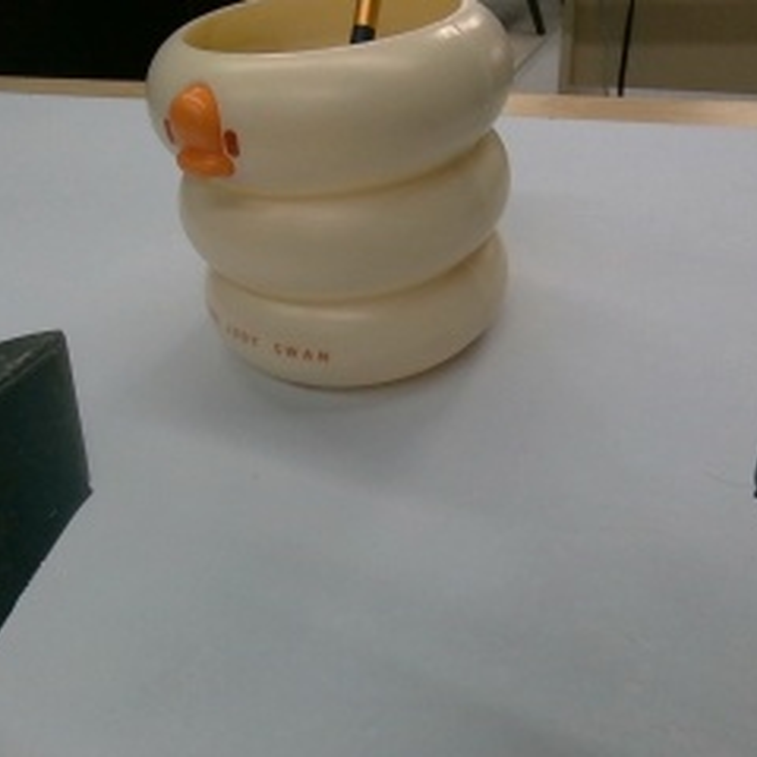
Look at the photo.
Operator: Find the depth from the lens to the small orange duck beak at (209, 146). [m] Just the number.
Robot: 0.165
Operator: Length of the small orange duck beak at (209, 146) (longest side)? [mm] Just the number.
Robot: 21
